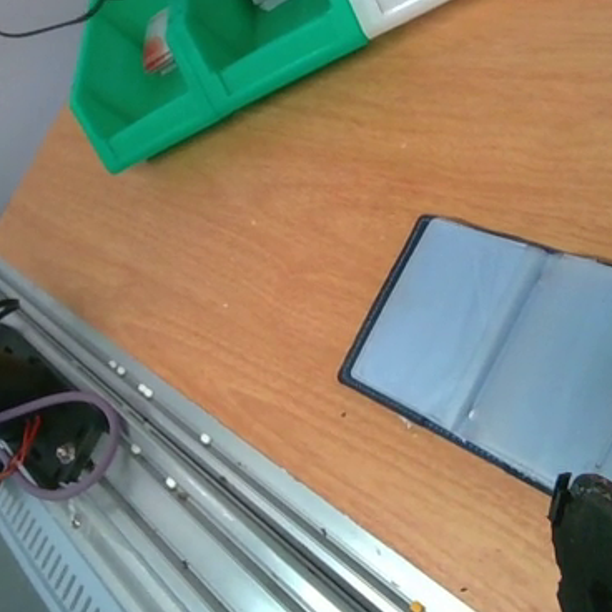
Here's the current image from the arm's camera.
* **the card holder at (499, 341) left or right of hand:** Right.
* **fingers to the card holder at (499, 341) forward along the gripper's axis:** 7 in.
